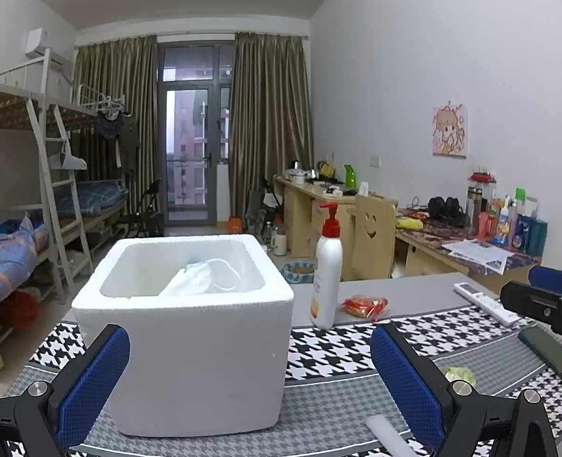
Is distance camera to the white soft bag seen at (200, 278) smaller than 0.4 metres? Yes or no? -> Yes
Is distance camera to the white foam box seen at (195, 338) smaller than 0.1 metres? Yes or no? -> No
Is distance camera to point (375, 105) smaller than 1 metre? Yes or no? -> No
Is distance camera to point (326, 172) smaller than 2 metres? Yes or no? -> No
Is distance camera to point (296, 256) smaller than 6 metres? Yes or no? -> Yes
